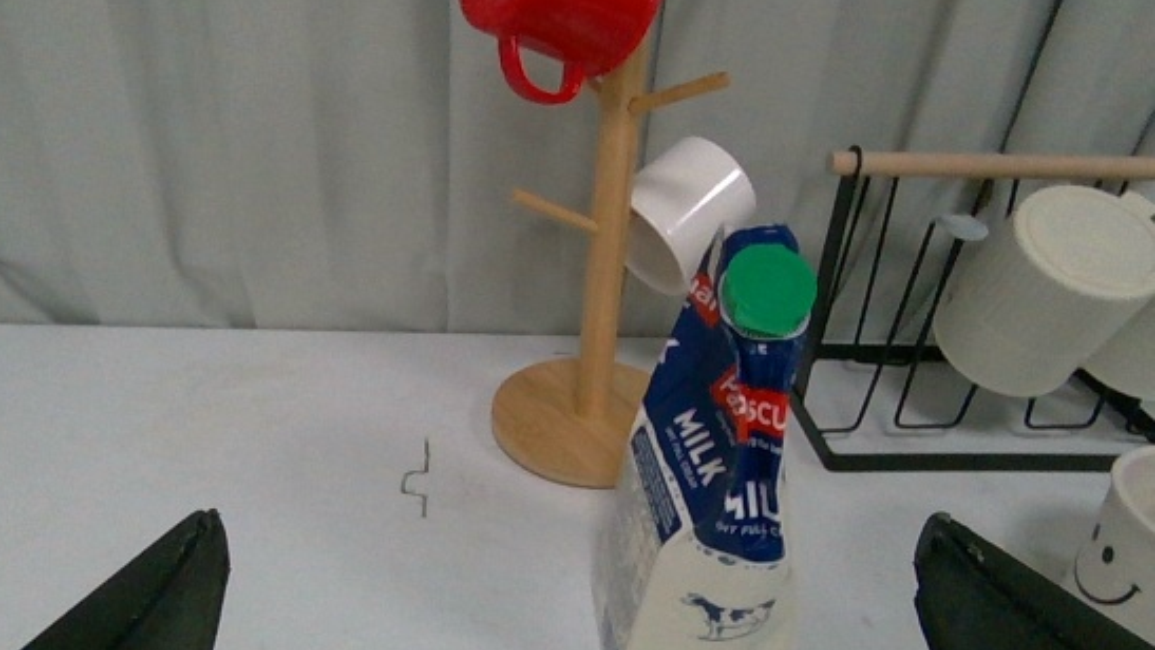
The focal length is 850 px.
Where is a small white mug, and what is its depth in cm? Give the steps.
Location: (1050, 288)
Edges: (995, 234), (1102, 345)
Size in the image = √((1102 - 995)² + (345 - 234)²) = 154 px
Real size ≈ 7.9 cm
Distance = focal length · real size / size in the image = 850 · 7.9 / 154 = 43.6 cm
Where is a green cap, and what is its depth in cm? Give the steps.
Location: (767, 277)
Edges: (723, 291), (816, 291)
Size in the image = 816 - 723 = 93 px
Real size ≈ 3.0 cm
Distance = focal length · real size / size in the image = 850 · 3.0 / 93 = 27.4 cm
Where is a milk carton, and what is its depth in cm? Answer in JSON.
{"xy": [693, 577], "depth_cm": 31.6}
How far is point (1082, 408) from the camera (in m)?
0.55
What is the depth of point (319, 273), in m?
0.60
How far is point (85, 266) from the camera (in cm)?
59.9
